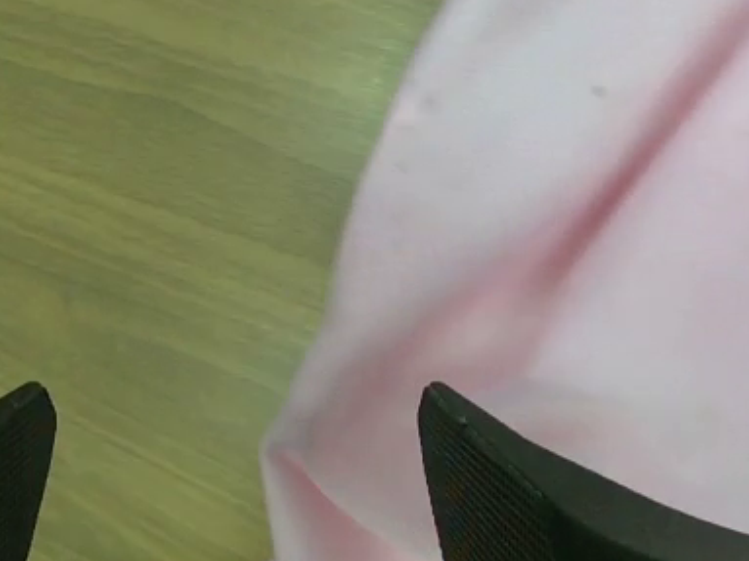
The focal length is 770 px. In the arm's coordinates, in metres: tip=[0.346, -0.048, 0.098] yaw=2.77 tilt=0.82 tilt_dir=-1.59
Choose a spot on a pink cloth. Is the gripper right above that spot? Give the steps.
Pink cloth: at (616, 229)
Going straight down, the gripper lands at: (340, 339)
Gap right in the picture ≈ 0.073 m
Gap up in the picture ≈ 0.032 m
Picture right, in the arm's axes = (cos(yaw), sin(yaw)) = (cos(2.77), sin(2.77)) = (-0.932, 0.363)
Picture up, in the arm's axes = (-sin(yaw), cos(yaw)) = (-0.363, -0.932)
Move = gap right × picture right + gap up × picture up = 0.073 × (-0.932, 0.363) + 0.032 × (-0.363, -0.932) = (-0.080, -0.003) m
New position = tip + move = (0.346, -0.048) + (-0.080, -0.003) = (0.266, -0.051) m
Length of the move = √((-0.080)² + (-0.003)²) = 0.080 m
Lined up (within 0.02 m)? 0.080 ≥ 0.02, so no
